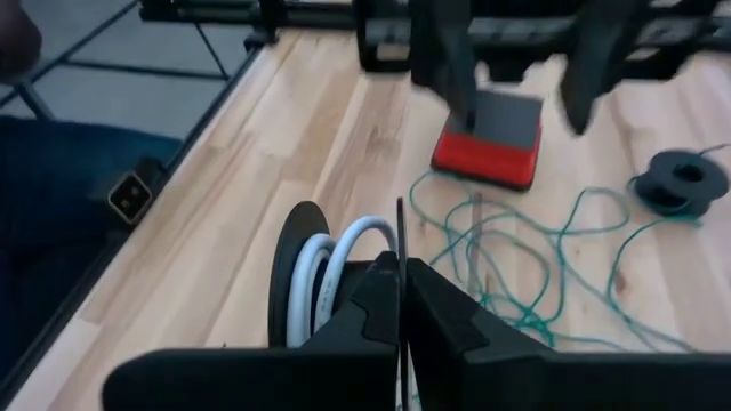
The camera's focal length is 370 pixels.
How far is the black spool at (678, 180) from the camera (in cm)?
35.5
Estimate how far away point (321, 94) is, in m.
0.537
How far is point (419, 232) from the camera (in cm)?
38.3
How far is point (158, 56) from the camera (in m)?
2.067
